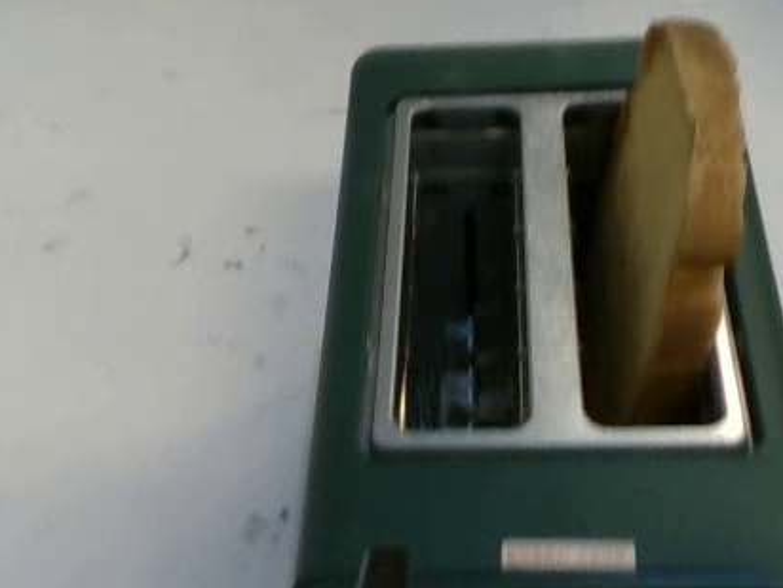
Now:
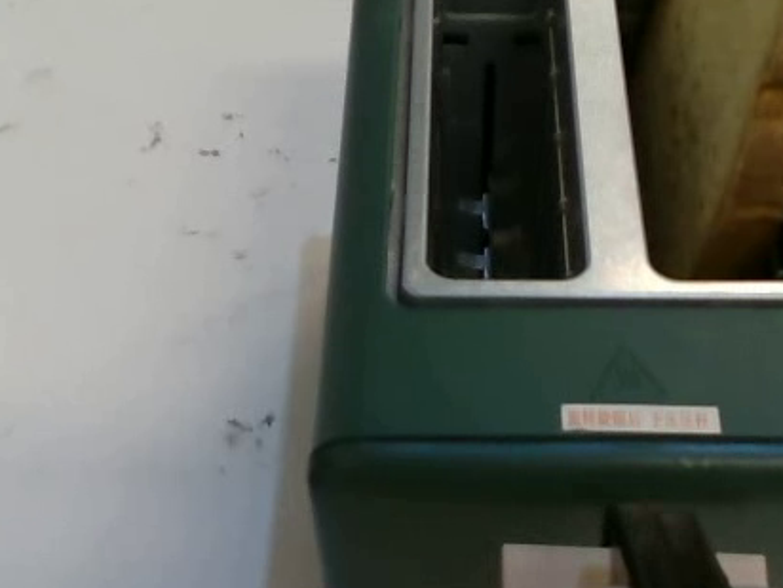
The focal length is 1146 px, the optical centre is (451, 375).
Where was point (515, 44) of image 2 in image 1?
[492, 192]
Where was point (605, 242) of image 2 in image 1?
[548, 394]
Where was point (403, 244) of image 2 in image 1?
[375, 397]
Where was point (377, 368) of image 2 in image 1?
[349, 512]
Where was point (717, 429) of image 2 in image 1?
[632, 562]
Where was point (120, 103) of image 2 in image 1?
[154, 219]
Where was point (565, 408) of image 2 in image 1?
[505, 543]
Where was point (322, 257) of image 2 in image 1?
hidden
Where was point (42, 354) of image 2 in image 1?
[83, 458]
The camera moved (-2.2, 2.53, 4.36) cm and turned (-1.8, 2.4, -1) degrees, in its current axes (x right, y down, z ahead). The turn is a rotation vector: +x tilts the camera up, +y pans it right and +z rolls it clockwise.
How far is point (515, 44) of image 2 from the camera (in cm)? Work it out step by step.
Same point in image 1: (492, 192)
Lens distortion: small
With the camera's turn undone = (492, 192) rotated by (1.8, -2.4, 1) degrees = (448, 155)
Parallax in y = 155 − 44 = 111 px
Pixels from centre = 155 − 375 = -220 px
Depth = (focal length × move down − pixels from centre × move ahead) / parallax = (1146 × 2.53 − (-220) × 4.36) / 111 = (2899.38 − (-959.2)) / 111 = 3858.58 / 111 = 34.8 cm
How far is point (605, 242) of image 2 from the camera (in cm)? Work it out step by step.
Same point in image 1: (548, 394)
Lens distortion: small
With the camera's turn undone = (548, 394) rotated by (1.8, -2.4, 1) degrees = (500, 359)
Parallax in y = 359 − 242 = 117 px
Pixels from centre = 359 − 375 = -16 px
Depth = (focal length × move down − pixels from centre × move ahead) / parallax = (1146 × 2.53 − (-16) × 4.36) / 117 = (2899.38 − (-69.76)) / 117 = 2969.14 / 117 = 25.4 cm
